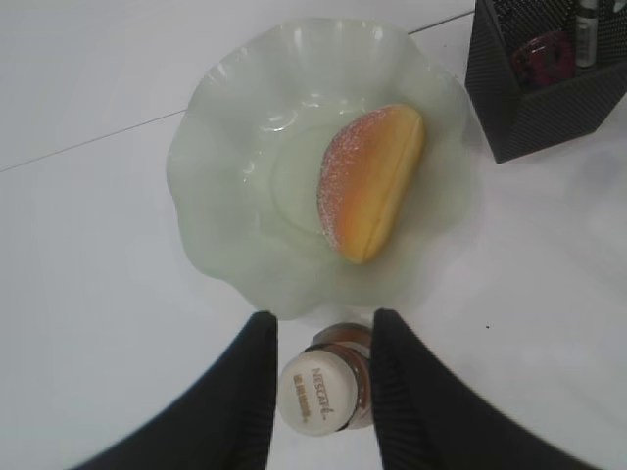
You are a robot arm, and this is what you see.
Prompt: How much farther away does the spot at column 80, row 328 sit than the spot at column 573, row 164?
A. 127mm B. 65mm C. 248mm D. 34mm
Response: B.

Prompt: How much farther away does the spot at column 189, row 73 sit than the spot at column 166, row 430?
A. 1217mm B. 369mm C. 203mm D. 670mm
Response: B.

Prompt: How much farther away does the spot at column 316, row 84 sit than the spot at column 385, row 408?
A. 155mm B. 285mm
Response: B.

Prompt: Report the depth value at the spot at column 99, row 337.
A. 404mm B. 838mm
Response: A.

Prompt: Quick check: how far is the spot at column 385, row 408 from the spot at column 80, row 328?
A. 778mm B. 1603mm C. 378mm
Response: C.

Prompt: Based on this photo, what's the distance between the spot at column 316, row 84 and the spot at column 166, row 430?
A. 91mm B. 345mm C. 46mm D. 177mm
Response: B.

